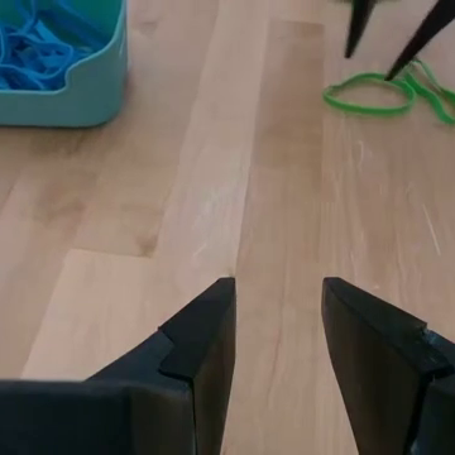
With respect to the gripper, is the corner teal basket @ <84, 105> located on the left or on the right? left
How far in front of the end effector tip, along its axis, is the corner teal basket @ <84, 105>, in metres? 0.167 m
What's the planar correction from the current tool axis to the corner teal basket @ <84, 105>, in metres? 0.109 m left, 0.043 m up
